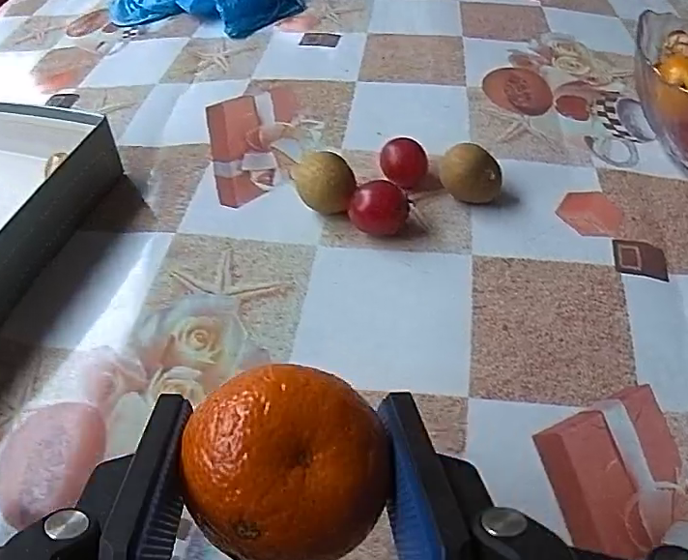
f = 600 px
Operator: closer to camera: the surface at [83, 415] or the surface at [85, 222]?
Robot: surface at [83, 415]
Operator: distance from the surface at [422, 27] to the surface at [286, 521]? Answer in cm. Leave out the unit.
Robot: 36.1
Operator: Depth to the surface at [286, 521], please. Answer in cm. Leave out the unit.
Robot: 9.1
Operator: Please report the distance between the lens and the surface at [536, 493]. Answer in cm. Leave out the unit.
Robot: 17.2
